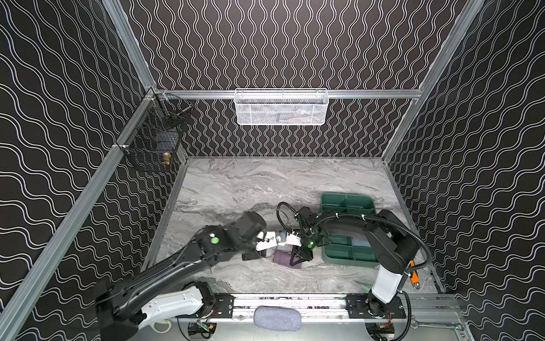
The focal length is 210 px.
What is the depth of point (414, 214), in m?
1.021
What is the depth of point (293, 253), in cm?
80.1
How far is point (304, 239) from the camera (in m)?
0.796
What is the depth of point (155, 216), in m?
0.985
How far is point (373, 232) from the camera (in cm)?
49.5
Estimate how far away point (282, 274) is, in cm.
83.5
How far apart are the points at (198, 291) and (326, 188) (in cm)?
74.0
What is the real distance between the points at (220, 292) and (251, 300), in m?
0.121
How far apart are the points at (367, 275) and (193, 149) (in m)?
1.081
